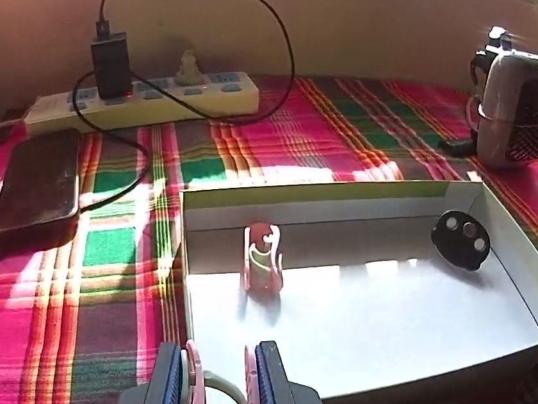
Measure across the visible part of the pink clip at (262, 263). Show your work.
Physical size ≈ 4.5 cm
Endpoints: (262, 222), (262, 292)
Apparent size = 292 - 222 = 70 px
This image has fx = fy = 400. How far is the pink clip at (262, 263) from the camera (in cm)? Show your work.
Distance = focal length × physical size / apparent size = 400 × 4.5 / 70 = 25.7 cm
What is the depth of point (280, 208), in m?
0.26
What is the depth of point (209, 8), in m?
0.43
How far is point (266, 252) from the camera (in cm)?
23.8
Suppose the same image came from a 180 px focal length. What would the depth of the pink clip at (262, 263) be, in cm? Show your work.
Distance = focal length × physical size / apparent size = 180 × 4.5 / 70 = 11.6 cm
